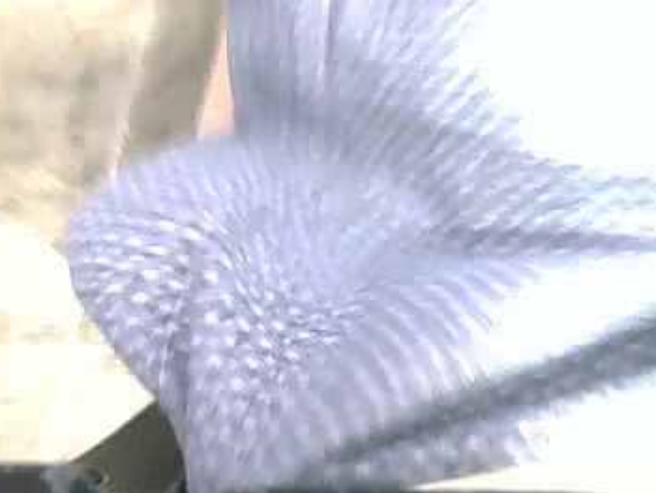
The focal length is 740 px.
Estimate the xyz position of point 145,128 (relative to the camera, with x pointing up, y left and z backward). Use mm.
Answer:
(36, 55, -219)

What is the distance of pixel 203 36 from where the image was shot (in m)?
0.216

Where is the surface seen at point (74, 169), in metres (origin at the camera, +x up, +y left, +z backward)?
(0.023, 0.077, -0.217)

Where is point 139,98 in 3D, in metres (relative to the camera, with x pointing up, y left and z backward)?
(0.044, 0.056, -0.216)

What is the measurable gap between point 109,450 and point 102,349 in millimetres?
160

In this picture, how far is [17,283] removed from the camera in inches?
8.70

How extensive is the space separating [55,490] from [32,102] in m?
0.195

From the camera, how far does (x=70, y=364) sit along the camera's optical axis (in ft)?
0.765

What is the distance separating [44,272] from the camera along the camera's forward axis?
0.729 feet

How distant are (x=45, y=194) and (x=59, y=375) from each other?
0.060 m

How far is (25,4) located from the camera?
201 millimetres

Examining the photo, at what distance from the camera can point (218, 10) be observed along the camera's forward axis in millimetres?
215

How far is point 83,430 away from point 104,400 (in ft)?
0.042

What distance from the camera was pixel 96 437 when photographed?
242 mm

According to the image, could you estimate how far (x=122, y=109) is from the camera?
8.48 inches

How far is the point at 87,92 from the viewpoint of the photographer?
0.211 m

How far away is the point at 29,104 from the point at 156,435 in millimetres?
150
